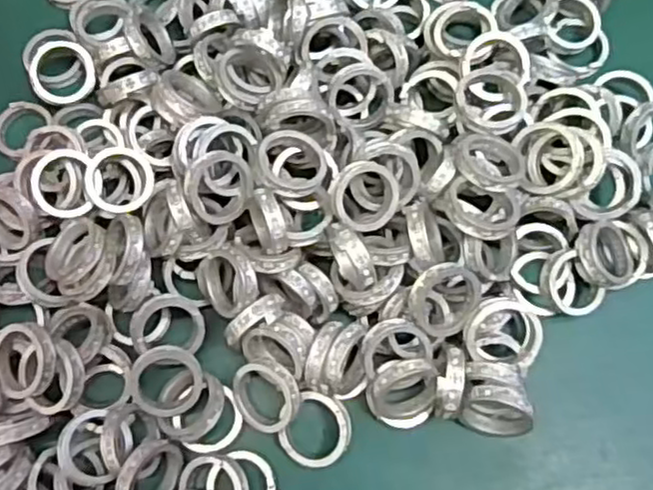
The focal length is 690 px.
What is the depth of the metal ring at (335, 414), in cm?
24.1
